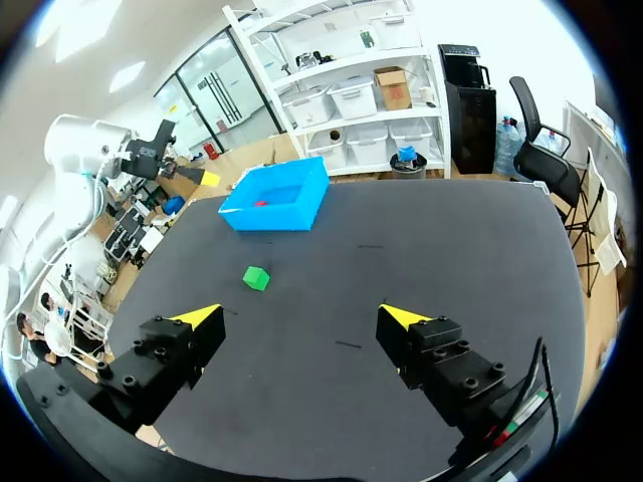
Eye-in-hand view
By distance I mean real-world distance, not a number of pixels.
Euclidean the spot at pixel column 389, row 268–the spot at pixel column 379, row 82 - 1.23 meters
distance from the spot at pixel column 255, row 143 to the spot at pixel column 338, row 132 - 2.65 meters
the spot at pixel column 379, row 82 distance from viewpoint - 0.99 meters
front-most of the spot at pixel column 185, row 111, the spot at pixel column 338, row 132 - the spot at pixel column 338, row 132
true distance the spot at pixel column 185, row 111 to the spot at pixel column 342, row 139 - 4.00 meters
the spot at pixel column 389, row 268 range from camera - 0.30 meters
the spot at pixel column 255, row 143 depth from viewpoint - 3.53 meters
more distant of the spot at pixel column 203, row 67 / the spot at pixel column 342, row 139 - the spot at pixel column 203, row 67
